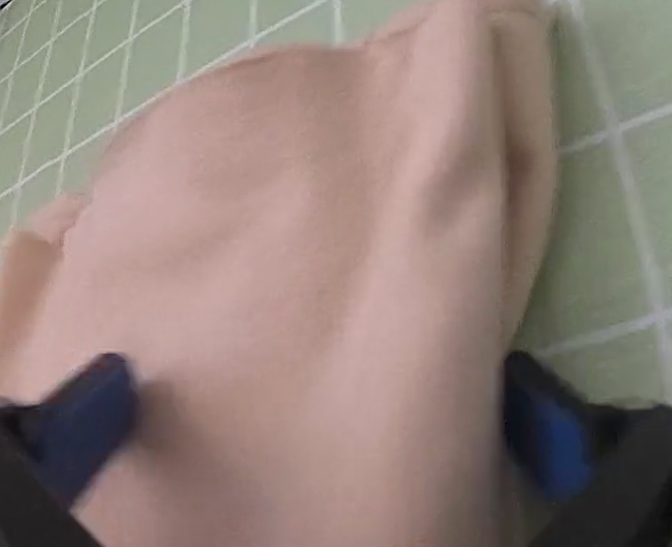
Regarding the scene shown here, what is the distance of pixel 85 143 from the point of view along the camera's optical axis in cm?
31.5

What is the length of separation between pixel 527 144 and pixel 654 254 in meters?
0.04

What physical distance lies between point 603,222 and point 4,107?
1.132 feet

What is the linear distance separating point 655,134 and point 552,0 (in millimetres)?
52

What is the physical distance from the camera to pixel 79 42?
1.182 feet

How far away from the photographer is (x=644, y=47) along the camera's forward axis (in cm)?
16.5

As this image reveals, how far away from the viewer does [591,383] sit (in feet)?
0.49

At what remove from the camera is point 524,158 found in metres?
0.14

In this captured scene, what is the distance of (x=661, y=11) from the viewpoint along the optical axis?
0.539 feet

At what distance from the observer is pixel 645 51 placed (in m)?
0.17

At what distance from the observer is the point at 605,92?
0.17 meters

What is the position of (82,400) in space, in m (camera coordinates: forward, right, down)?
(0.122, -0.042, 0.022)

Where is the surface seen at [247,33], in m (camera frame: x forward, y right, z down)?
(0.268, -0.032, -0.086)

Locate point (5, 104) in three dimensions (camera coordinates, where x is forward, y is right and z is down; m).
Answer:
(0.394, -0.184, -0.090)

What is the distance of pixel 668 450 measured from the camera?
8.1 cm
